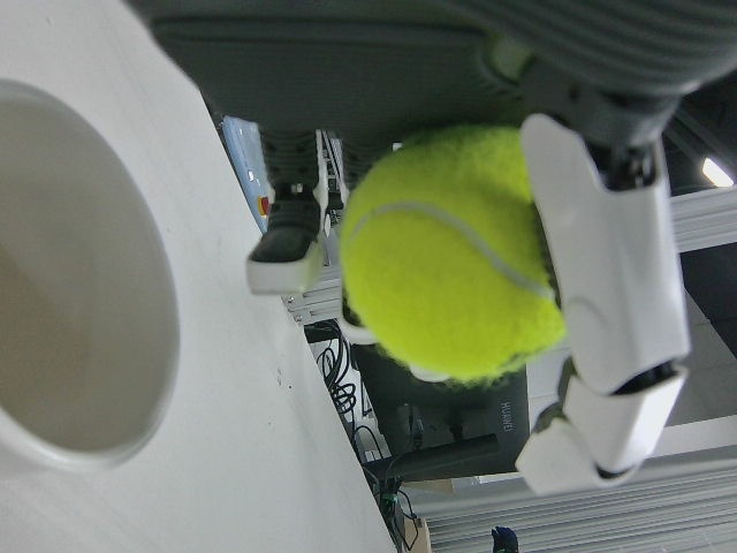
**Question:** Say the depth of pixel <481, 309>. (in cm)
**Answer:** 10 centimetres

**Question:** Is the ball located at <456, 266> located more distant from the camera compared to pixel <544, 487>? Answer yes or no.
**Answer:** No

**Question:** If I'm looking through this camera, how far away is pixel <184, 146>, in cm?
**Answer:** 44 centimetres

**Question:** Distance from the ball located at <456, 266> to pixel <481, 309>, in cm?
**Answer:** 1 centimetre

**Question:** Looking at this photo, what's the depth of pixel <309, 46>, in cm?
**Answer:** 8 centimetres

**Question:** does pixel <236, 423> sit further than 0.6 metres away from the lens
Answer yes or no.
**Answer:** No

